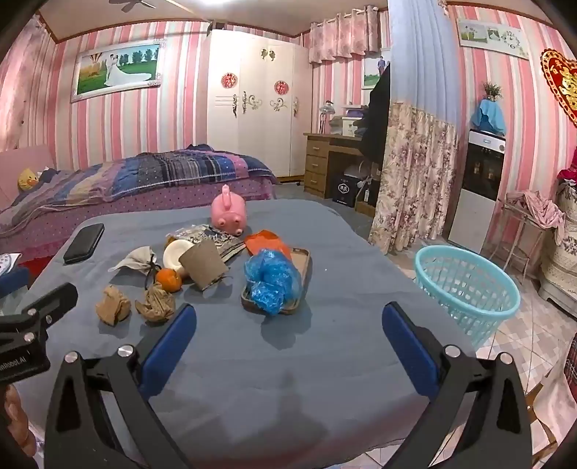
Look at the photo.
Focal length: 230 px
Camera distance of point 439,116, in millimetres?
1121 millimetres
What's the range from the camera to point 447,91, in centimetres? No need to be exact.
106 centimetres
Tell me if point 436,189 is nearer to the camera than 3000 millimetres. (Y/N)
Y
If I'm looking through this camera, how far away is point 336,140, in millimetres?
2229 millimetres
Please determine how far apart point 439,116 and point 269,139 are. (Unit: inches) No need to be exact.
87 inches
